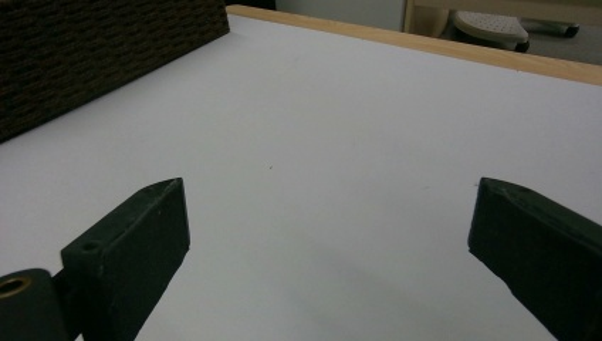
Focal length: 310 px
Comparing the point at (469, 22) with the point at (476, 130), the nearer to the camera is the point at (476, 130).
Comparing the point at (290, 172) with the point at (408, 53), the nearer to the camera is the point at (290, 172).
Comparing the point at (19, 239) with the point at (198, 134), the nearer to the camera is the point at (19, 239).
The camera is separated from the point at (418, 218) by 9 in.
